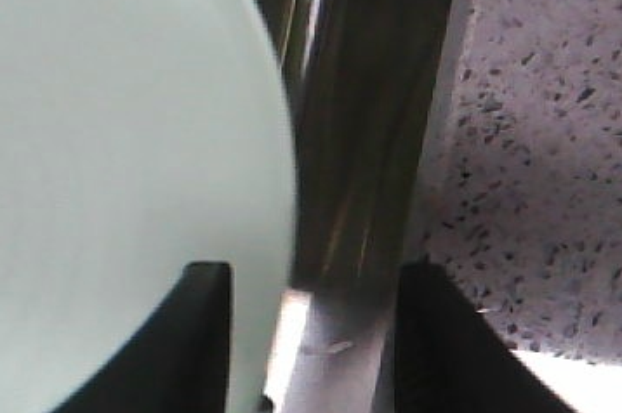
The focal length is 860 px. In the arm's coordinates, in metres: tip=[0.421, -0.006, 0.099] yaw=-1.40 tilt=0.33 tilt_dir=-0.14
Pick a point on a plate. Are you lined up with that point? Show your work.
Plate: pixel (25, 103)
Spot straight below the gripper: (291, 263)
Gap right in the image ≈ -0.053 m
Gap up in the image ≈ 0.028 m
Image right, in the arm's axes = (cos(yaw), sin(yaw)) = (cos(-1.40), sin(-1.40)) = (0.170, -0.985)
Image up, in the arm's axes = (-sin(yaw), cos(yaw)) = (0.985, 0.170)
Move = gap right × image right + gap up × image up = -0.053 × (0.170, -0.985) + 0.028 × (0.985, 0.170) = (0.019, 0.057) m
Goal = tip + move = (0.421, -0.006) + (0.019, 0.057) = (0.440, 0.051) m
Distance to move = √(0.019² + 0.057²) = 0.060 m
Lined up (within 0.02 m)? 0.060 ≥ 0.02, so no
